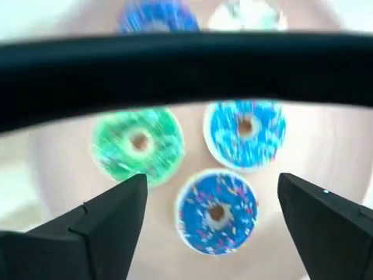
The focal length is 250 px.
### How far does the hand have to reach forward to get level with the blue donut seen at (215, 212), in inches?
1.6 inches forward.

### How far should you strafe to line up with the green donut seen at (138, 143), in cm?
I'd say 4.4 centimetres to the left.

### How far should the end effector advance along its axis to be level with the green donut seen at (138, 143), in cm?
4.8 centimetres along the approach axis.

